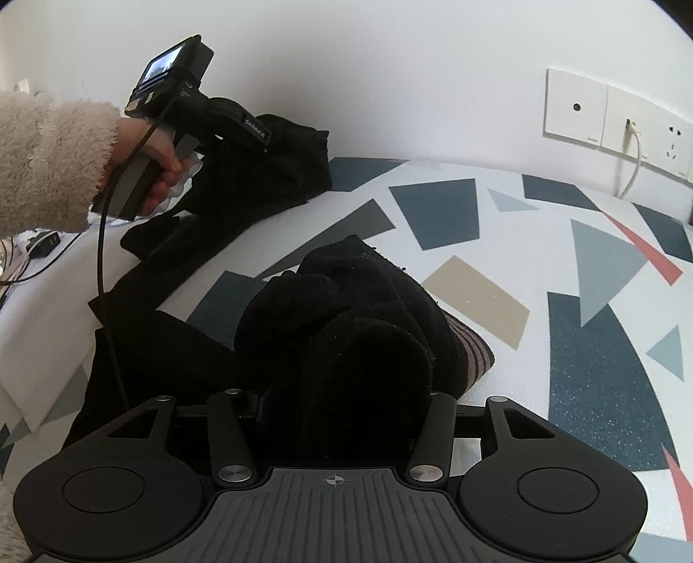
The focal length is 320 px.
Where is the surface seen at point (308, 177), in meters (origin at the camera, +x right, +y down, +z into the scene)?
(-0.028, -0.147, 0.366)

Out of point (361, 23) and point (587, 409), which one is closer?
point (587, 409)

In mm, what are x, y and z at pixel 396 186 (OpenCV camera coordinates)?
(80, -140, 375)

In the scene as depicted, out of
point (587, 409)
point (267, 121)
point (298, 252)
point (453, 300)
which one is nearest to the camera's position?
point (587, 409)

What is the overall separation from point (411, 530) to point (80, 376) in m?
0.32

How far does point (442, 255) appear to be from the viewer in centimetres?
27.2

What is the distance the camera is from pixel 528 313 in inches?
8.32

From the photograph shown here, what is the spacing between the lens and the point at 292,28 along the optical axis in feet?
1.13

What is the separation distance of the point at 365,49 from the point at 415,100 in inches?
3.96

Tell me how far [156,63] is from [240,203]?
204mm

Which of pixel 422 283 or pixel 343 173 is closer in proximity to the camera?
pixel 422 283

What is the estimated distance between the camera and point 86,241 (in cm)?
46.1

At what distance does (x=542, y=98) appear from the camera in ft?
0.96

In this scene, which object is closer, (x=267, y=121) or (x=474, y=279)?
(x=474, y=279)

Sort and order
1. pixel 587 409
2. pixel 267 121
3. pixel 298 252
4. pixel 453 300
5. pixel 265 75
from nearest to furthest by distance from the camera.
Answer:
1. pixel 587 409
2. pixel 453 300
3. pixel 298 252
4. pixel 267 121
5. pixel 265 75

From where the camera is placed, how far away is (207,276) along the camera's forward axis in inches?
11.92

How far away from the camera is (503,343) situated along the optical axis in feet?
0.65

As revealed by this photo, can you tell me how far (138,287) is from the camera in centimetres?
29.3

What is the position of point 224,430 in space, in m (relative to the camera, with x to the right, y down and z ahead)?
(-0.026, 0.031, 0.072)

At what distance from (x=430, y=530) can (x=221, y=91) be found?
2.003 feet

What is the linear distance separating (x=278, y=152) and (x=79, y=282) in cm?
33.2

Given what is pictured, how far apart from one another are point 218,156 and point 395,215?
219 mm

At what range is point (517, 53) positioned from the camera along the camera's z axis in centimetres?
26.4
